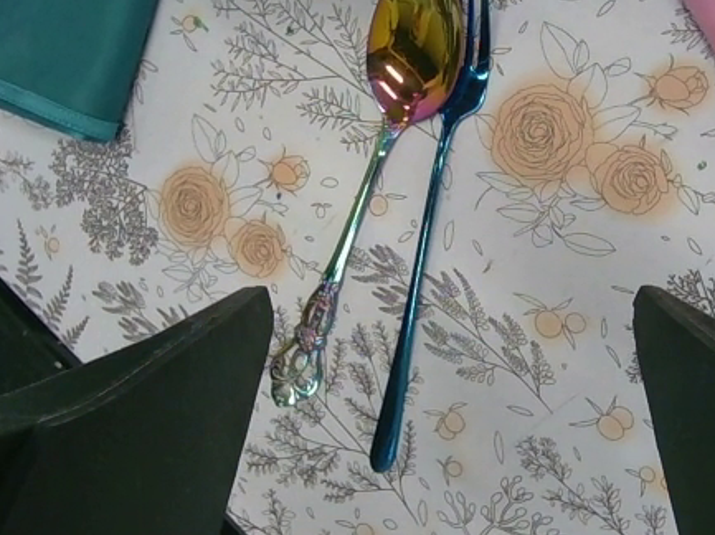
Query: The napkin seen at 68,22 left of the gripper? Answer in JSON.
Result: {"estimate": true}
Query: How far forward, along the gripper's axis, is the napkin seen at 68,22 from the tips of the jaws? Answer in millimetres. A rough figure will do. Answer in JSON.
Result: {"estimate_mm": 186}
